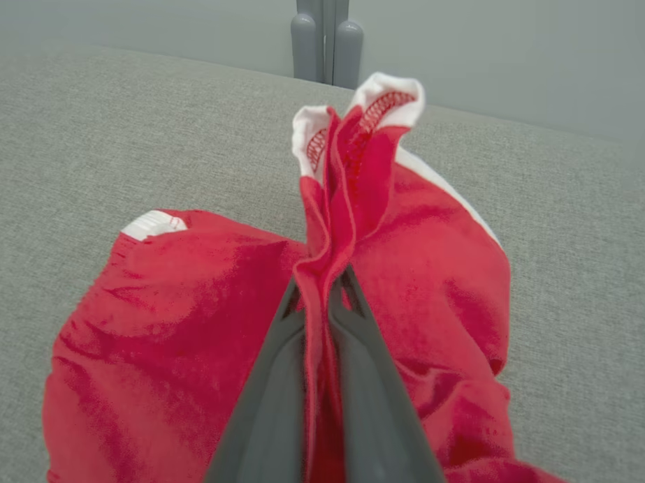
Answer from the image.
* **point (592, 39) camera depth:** 16.9 inches
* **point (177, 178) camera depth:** 8.5 inches
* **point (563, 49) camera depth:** 17.6 inches
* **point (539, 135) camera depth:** 10.1 inches
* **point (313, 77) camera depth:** 22.6 inches
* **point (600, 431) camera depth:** 6.4 inches
